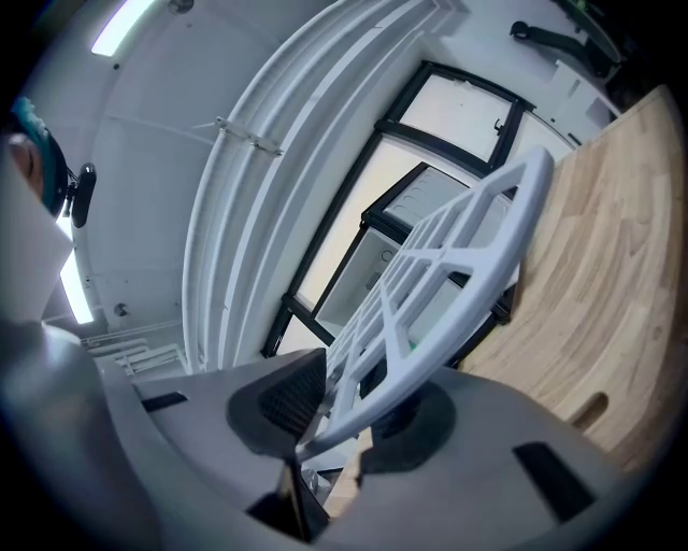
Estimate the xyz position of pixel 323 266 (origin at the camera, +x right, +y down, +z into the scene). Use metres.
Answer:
(-0.182, -0.042, 1.340)

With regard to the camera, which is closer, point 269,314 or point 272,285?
point 272,285

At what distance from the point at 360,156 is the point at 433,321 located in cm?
120.0

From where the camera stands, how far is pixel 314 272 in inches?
54.60

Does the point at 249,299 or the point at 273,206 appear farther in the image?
the point at 249,299

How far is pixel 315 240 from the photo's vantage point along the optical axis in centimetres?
130.0

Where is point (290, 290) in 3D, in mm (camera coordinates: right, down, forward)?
(-505, 174, 1462)

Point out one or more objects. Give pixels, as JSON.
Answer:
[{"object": "shelf", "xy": [453, 269]}]

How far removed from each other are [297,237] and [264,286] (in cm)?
47.4

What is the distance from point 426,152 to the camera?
893 millimetres

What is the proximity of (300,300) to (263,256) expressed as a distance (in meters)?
0.53

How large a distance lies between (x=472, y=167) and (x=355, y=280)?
1.01 m

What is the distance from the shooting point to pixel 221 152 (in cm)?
54.7

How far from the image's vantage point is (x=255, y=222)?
1012mm

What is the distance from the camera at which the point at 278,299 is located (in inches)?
56.47

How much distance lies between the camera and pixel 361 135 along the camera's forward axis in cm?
93.9

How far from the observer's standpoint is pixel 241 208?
829 millimetres

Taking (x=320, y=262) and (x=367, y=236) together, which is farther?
(x=320, y=262)
